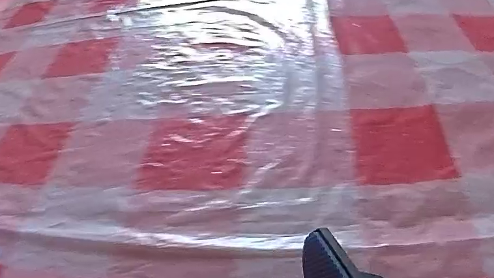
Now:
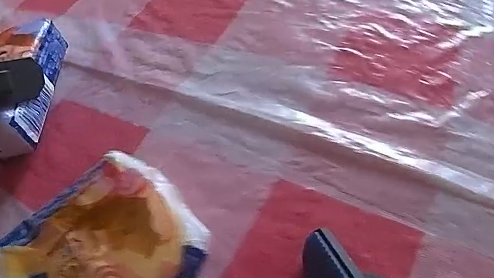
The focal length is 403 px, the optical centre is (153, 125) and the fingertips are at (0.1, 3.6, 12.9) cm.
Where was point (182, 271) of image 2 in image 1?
out of view
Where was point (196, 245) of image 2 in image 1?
out of view
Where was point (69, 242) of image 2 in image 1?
out of view
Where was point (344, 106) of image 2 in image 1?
[150, 212]
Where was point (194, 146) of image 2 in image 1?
[40, 272]
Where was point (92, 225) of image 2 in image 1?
out of view
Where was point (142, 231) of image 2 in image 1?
out of view
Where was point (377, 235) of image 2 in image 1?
out of view
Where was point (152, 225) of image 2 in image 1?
out of view
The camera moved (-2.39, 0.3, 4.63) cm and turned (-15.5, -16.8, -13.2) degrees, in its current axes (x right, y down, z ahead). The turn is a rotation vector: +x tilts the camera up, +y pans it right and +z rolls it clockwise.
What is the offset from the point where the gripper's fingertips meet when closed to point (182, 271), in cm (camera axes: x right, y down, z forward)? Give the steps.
Match in image 1: out of view, so can't triangulate
Depth by eye: about 11.9 cm
Right of the camera: about 0.9 cm
Down from the camera: about 4.5 cm
Offset = (right, down, depth) - fingertips = (0.9, 4.5, 11.9) - (0.1, 3.6, 12.9) = (0.8, 0.9, -1.0) cm
Between the fingers? yes
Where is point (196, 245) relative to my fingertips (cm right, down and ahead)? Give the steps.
Match in image 1: out of view, so can't triangulate
Depth by eye: about 12.1 cm
Right of the camera = (x - centre x) * depth / focal length = (196 - 153) * 12.1 / 403 = 1.3 cm
Down from the camera = (y - centre y) * depth / focal length = (245 - 125) * 12.1 / 403 = 3.6 cm
Offset = (right, down, depth) - fingertips = (1.3, 3.6, 12.1) - (0.1, 3.6, 12.9) = (1.2, 0.0, -0.8) cm
Between the fingers? yes
